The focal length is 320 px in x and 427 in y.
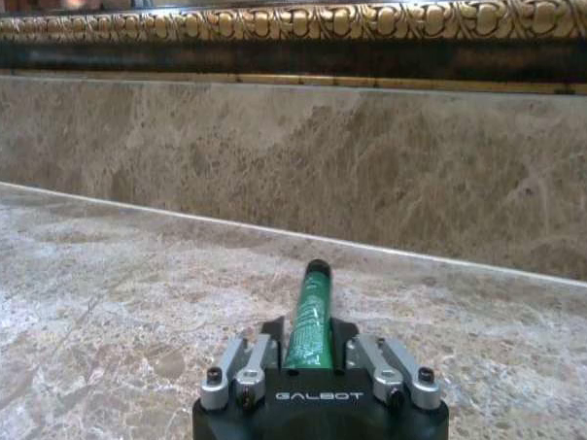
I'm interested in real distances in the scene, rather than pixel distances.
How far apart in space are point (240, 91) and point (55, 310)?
0.741ft

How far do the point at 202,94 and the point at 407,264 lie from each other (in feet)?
0.852

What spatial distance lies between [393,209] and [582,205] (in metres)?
0.152

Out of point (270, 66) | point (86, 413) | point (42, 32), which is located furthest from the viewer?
point (42, 32)

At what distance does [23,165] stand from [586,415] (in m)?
0.659

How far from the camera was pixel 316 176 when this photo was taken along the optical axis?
13.25 inches

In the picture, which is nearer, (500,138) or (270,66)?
(500,138)

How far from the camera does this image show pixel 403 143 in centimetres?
30.1

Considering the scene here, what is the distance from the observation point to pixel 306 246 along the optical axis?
339mm

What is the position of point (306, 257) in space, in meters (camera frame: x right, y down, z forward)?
(0.014, 0.029, 0.320)

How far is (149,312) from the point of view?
0.817ft

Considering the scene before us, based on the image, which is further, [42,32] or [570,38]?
[42,32]

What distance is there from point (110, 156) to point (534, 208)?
18.86 inches

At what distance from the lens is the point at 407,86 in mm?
292

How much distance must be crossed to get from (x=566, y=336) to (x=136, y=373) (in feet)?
0.987

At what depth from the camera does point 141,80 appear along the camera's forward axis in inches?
14.99

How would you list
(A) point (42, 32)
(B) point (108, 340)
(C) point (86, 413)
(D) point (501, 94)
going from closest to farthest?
(C) point (86, 413), (B) point (108, 340), (D) point (501, 94), (A) point (42, 32)

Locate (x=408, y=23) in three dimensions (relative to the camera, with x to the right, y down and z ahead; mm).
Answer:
(97, -123, 269)

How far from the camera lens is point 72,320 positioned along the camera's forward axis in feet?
0.787

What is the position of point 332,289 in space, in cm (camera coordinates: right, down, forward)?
(3.5, 4.6, 27.6)

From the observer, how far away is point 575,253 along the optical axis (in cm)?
27.4

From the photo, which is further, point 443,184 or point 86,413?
point 443,184

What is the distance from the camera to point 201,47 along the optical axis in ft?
1.114
